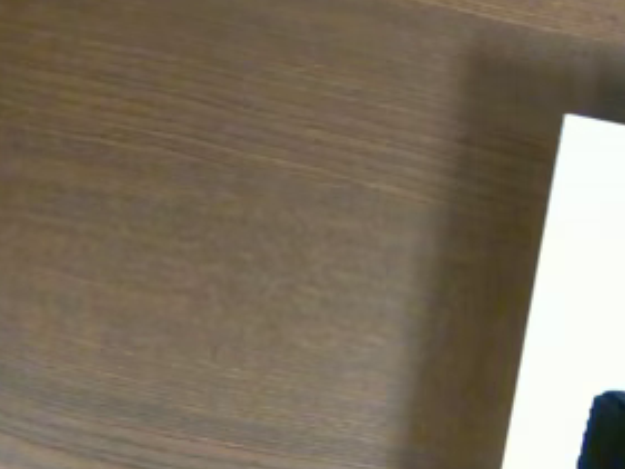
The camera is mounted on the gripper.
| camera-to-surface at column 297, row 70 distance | 38.0 centimetres. |
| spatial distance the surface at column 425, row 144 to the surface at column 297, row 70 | 7.8 centimetres. |
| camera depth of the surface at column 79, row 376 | 37.4 centimetres. |
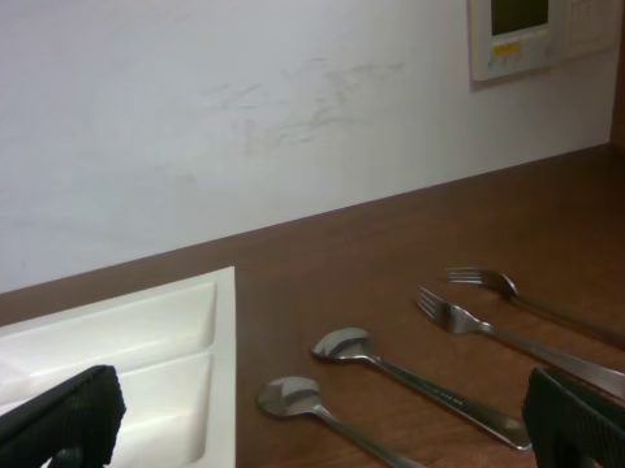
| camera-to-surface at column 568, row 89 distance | 62.9 centimetres. |
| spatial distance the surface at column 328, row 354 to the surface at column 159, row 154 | 37.4 centimetres. |
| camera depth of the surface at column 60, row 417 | 7.5 centimetres. |
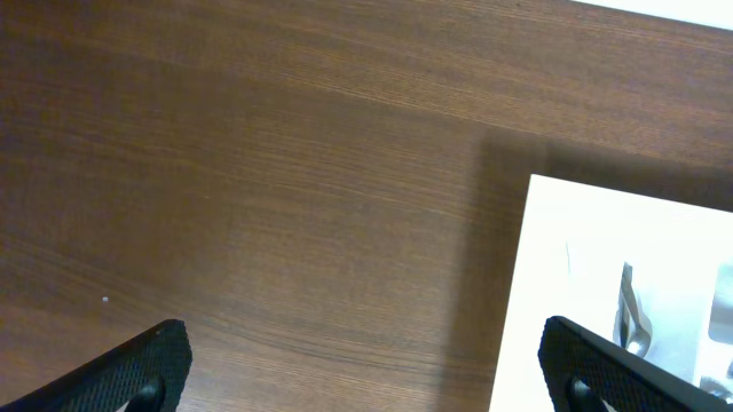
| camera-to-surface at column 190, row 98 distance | 38.7 centimetres. |
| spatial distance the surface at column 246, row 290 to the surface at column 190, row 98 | 20.7 centimetres. |
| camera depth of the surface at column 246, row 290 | 37.7 centimetres. |
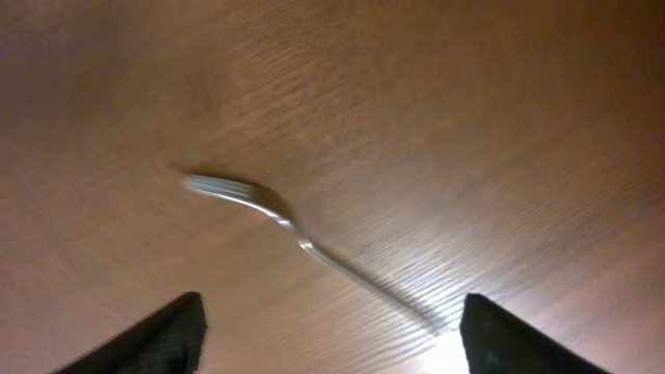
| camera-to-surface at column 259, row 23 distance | 18.9 centimetres. |
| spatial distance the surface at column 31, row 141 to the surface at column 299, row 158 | 14.1 centimetres. |
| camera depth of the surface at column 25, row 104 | 17.3 centimetres. |
